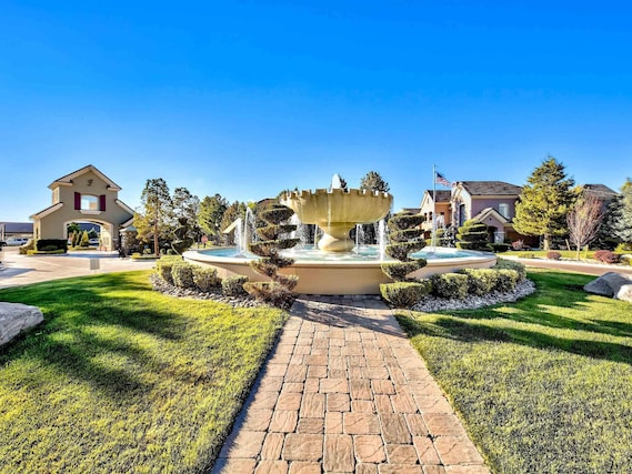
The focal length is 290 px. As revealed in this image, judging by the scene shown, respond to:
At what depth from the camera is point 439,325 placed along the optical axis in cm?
597

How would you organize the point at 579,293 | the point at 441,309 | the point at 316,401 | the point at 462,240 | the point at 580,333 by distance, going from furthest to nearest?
the point at 462,240, the point at 579,293, the point at 441,309, the point at 580,333, the point at 316,401

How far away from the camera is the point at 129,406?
140 inches

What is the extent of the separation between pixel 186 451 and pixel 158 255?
2460 cm

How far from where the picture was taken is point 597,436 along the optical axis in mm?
2867

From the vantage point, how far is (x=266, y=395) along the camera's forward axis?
3792 millimetres

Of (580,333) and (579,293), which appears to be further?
(579,293)

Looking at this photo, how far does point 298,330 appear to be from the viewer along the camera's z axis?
235 inches

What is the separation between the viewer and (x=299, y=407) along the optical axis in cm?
352

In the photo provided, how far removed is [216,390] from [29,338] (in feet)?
14.4

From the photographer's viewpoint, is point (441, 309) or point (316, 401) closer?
point (316, 401)

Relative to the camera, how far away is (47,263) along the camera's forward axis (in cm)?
2008

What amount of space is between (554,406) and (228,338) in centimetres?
494

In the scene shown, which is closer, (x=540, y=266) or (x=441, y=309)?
(x=441, y=309)

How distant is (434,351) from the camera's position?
4800mm

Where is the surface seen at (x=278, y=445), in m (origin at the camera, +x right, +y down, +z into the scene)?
(-0.37, 2.10, 2.93)

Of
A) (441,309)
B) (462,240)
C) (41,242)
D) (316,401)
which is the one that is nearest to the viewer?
(316,401)

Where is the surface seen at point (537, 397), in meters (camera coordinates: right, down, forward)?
(2.74, 2.00, 3.49)

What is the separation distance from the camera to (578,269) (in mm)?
15493

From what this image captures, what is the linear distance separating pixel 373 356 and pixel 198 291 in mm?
5966

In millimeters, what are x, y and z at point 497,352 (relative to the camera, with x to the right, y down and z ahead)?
(2997, 1912, 4684)

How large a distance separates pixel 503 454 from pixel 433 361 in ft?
5.90

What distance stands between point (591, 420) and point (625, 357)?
2.41 metres
